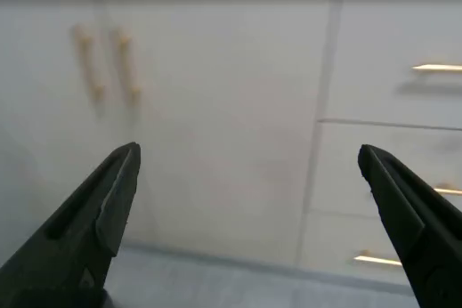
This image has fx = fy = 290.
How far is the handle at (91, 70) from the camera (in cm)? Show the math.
Actual size ~ 14.9 cm
Edge pixels: (80, 25), (99, 99)
Size in the image = sqrt((99 - 80)**2 + (99 - 25)**2) = 76 px
Depth = focal length * actual size / size in the image = 290 * 14.9 / 76 = 56.9 cm
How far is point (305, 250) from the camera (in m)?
0.815
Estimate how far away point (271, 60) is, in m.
0.517
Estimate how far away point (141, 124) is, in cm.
64.5
